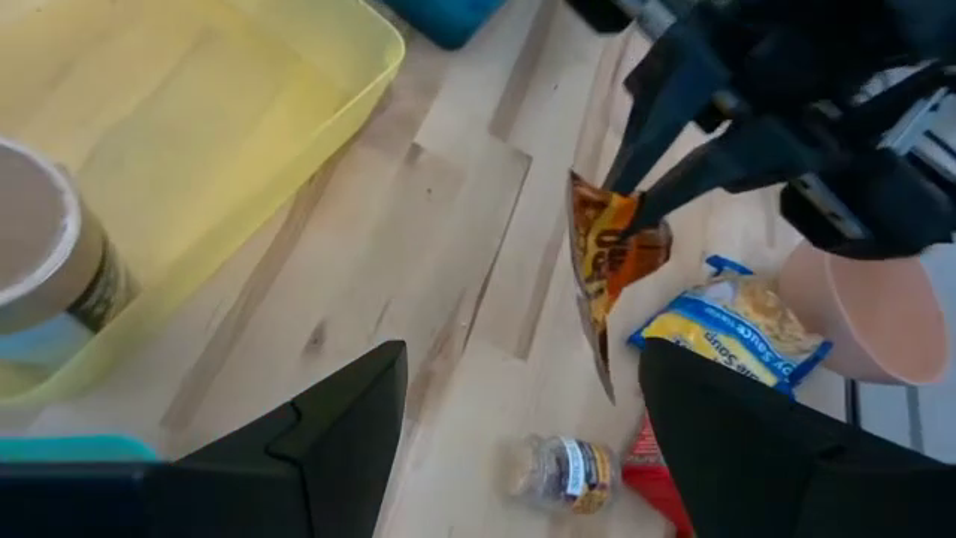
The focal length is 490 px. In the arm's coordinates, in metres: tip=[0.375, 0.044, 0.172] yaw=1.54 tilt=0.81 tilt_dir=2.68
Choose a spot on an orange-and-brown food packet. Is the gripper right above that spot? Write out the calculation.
Orange-and-brown food packet: at (616, 262)
Going straight down, the gripper lands at: (367, 418)
Gap right in the image ≈ 0.071 m
Gap up in the image ≈ 0.054 m
Image right, in the arm's axes = (cos(yaw), sin(yaw)) = (cos(1.54), sin(1.54)) = (0.031, 1.000)
Image up, in the arm's axes = (-sin(yaw), cos(yaw)) = (-1.000, 0.031)
Move = gap right · image right + gap up · image up = 0.071 · (0.031, 1.000) + 0.054 · (-1.000, 0.031) = (-0.052, 0.073) m
Goal = tip + move = (0.375, 0.044) + (-0.052, 0.073) = (0.323, 0.117) m
Length of the move = √((-0.052)² + 0.073²) = 0.090 m
Lined up (within 0.02 m)? 0.090 ≥ 0.02, so no
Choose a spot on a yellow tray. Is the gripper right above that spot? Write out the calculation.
Yellow tray: at (190, 99)
Going straight down, the gripper lands at: (367, 418)
Gap right in the image ≈ -0.121 m
Gap up in the image ≈ 0.178 m
Image right, in the arm's axes = (cos(yaw), sin(yaw)) = (cos(1.54), sin(1.54)) = (0.031, 1.000)
Image up, in the arm's axes = (-sin(yaw), cos(yaw)) = (-1.000, 0.031)
Move = gap right · image right + gap up · image up = -0.121 · (0.031, 1.000) + 0.178 · (-1.000, 0.031) = (-0.182, -0.115) m
Goal = tip + move = (0.375, 0.044) + (-0.182, -0.115) = (0.193, -0.071) m
Length of the move = √((-0.182)² + (-0.115)²) = 0.215 m
Lined up (within 0.02 m)? 0.215 ≥ 0.02, so no
